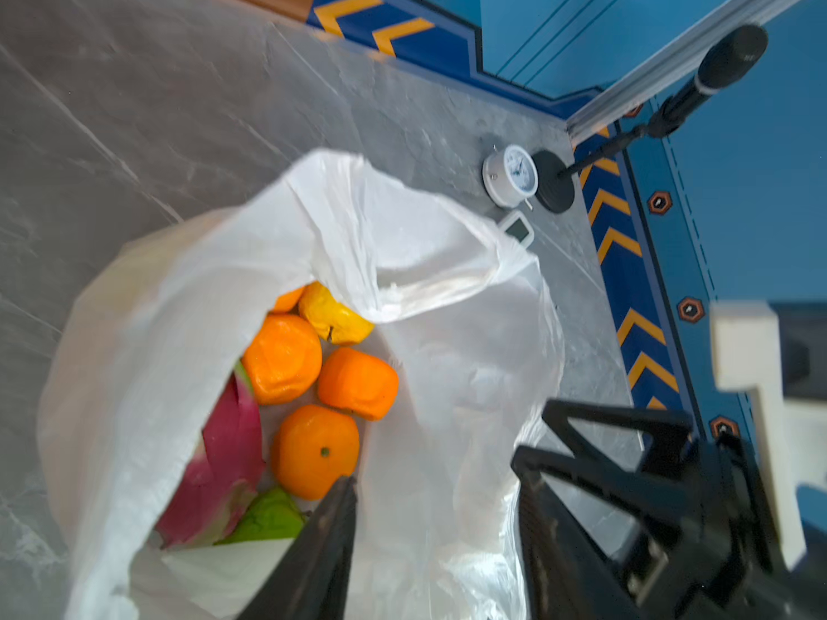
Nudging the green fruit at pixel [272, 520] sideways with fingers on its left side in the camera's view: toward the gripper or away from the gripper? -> toward the gripper
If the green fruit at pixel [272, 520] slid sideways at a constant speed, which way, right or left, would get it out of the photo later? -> right
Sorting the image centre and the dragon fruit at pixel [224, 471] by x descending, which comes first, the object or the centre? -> the centre
